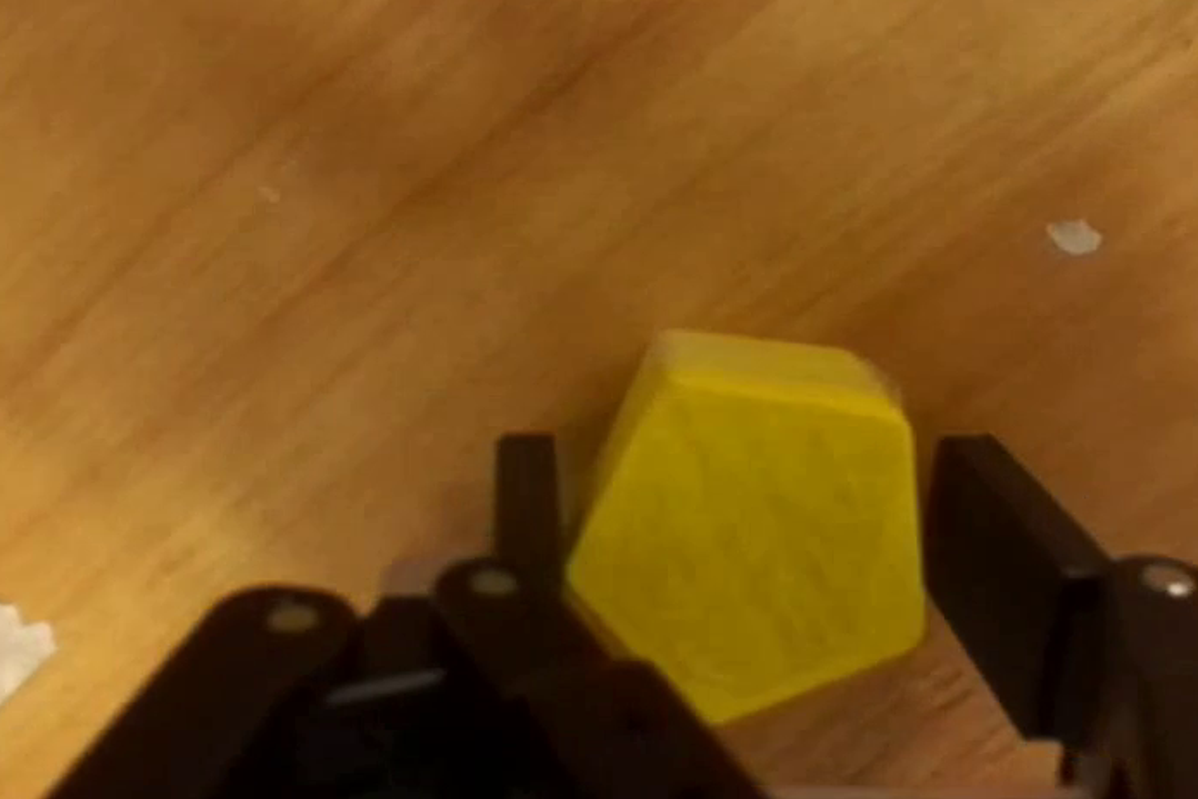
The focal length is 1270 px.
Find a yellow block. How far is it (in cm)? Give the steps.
Position in the image: (748, 544)
Edge pixels: (732, 717), (774, 342)
Size in the image = √((774 - 732)² + (717 - 342)²) = 377 px
Physical size ≈ 4.9 cm
Depth = focal length · physical size / size in the image = 1270 · 4.9 / 377 = 16.5 cm
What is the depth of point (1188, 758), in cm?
9.1
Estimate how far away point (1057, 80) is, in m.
0.168
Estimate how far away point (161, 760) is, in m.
0.096
